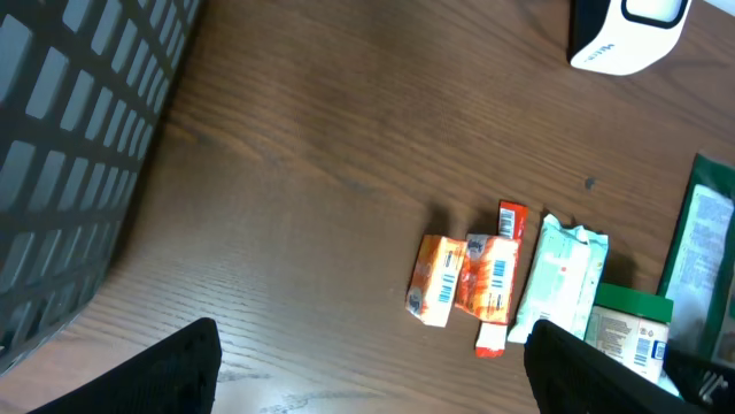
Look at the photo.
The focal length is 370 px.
the surface at (116,18) distance from viewpoint - 16.9 centimetres
estimated depth of the surface at (482,93) - 38.4 centimetres
the surface at (502,127) distance to camera - 38.8 centimetres
spatial distance the surface at (311,122) to the surface at (116,18) - 18.7 centimetres
